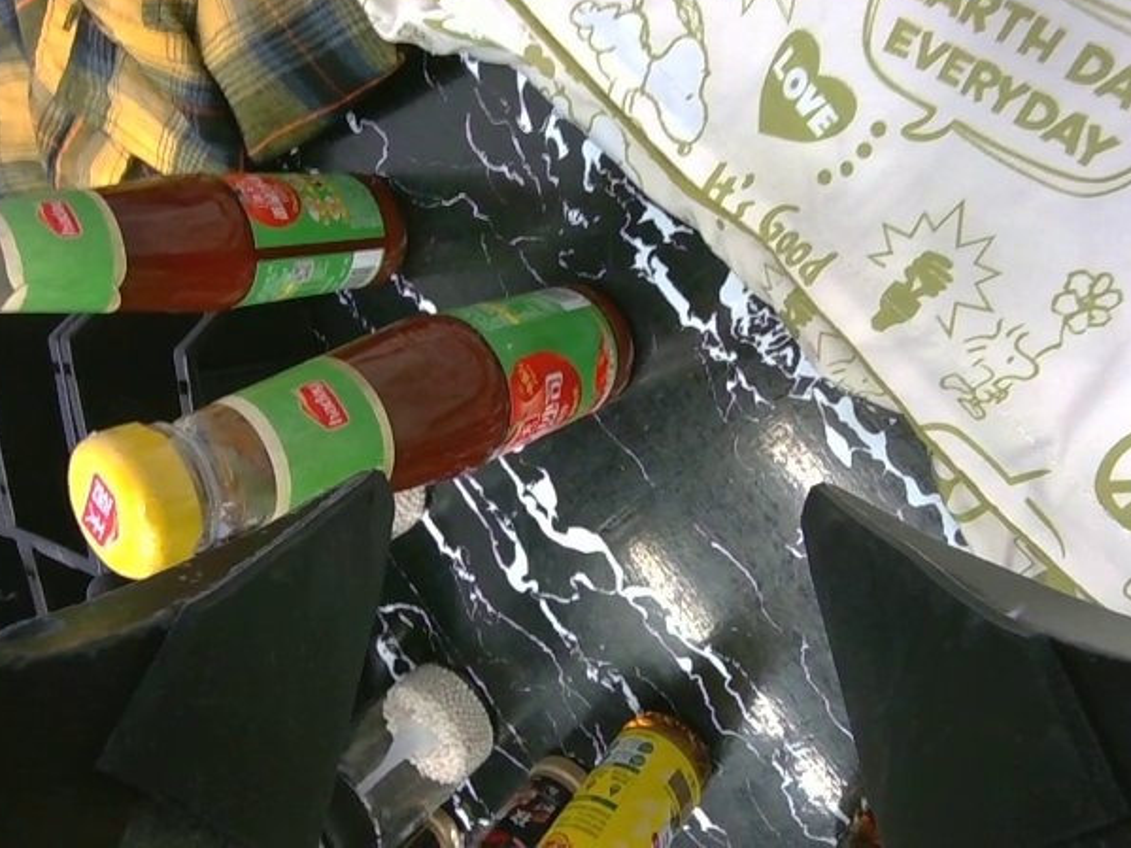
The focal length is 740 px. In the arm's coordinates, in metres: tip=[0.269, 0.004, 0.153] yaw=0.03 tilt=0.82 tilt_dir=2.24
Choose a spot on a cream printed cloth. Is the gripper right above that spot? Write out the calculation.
Cream printed cloth: pixel (924, 138)
Where the gripper would land: (809, 375)
Error right in the image ≈ 0.041 m
Error up in the image ≈ 0.075 m
Image right, in the arm's axes = (cos(yaw), sin(yaw)) = (cos(0.03), sin(0.03)) = (1.000, 0.030)
Image up, in the arm's axes = (-sin(yaw), cos(yaw)) = (-0.030, 1.000)
Move = error right × image right + error up × image up = 0.041 × (1.000, 0.030) + 0.075 × (-0.030, 1.000) = (0.039, 0.076) m
Goal = tip + move = (0.269, 0.004) + (0.039, 0.076) = (0.308, 0.080) m
Distance to move = √(0.039² + 0.076²) = 0.085 m
Lined up (within 0.02 m)? 0.085 ≥ 0.02, so no
